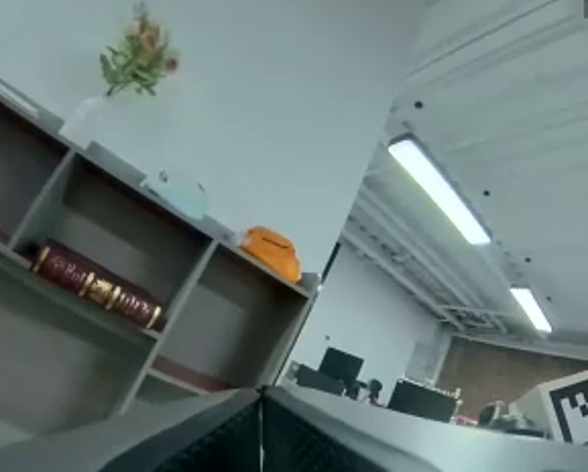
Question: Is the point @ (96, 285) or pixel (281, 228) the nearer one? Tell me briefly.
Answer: Should be the point @ (96, 285).

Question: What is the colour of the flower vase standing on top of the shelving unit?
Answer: The vase is white.

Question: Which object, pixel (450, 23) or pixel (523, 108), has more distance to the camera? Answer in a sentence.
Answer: Pixel (523, 108), it's more distant.

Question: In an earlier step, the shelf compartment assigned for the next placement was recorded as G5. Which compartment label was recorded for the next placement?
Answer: G5

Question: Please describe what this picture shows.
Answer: The picture shows a tilted view of a grey shelving unit with a few items in and on it, beside an office area with monitors and bright ceiling lights.

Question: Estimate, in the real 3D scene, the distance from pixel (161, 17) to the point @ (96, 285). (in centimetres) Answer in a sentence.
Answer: It comes to 71.9 cm.

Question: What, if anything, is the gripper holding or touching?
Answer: Nothing.

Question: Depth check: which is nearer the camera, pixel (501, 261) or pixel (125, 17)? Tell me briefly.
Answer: Pixel (125, 17), by the look of it.

